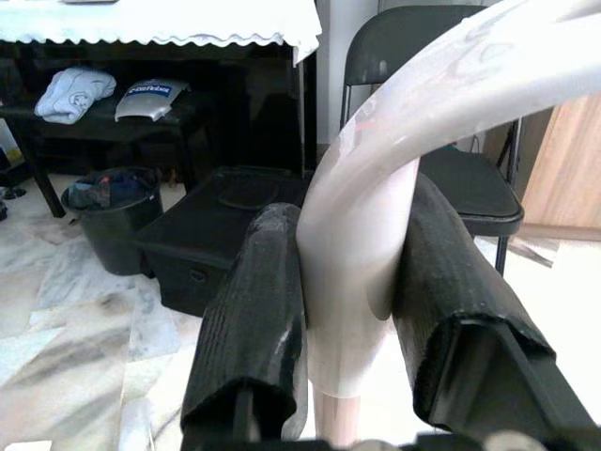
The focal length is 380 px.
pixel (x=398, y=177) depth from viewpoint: 6.1 centimeters
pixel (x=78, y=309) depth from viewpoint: 109.2 centimeters
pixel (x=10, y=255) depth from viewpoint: 130.7 centimeters
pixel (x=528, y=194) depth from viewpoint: 122.6 centimeters
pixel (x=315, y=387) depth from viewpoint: 10.7 centimeters
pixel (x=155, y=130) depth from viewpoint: 111.6 centimeters
